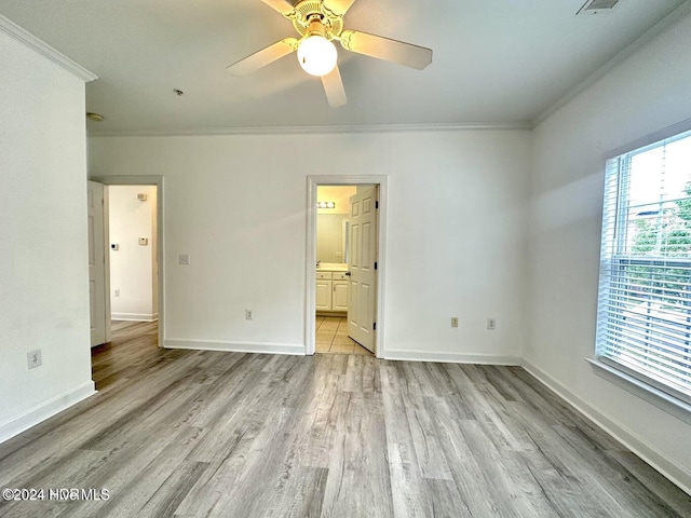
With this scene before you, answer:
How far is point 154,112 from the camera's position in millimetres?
2957

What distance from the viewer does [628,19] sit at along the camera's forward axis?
5.42ft

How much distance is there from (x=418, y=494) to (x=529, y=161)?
3.21 metres

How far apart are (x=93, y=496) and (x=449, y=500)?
1.74 m

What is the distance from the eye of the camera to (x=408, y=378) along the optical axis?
281 centimetres

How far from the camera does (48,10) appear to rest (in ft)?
5.49

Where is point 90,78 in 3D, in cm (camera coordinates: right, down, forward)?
(-204, -144, 231)

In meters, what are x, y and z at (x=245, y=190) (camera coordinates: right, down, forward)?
(-1.17, -0.81, 3.40)

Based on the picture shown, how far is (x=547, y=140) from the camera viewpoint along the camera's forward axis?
2.80 metres

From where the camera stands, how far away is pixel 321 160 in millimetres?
3303

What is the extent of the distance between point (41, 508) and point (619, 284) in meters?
3.52

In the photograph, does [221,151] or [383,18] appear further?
[221,151]

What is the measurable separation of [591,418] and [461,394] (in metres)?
0.89

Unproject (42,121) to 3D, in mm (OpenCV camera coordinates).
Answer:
(-2130, -968, 2035)

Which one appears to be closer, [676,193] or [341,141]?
[676,193]

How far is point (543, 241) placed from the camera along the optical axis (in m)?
2.84

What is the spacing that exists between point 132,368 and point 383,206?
3.10 m

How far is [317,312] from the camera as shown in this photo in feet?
17.6

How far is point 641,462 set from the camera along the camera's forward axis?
1702 mm

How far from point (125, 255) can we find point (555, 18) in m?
5.93

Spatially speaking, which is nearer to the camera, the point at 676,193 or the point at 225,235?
the point at 676,193
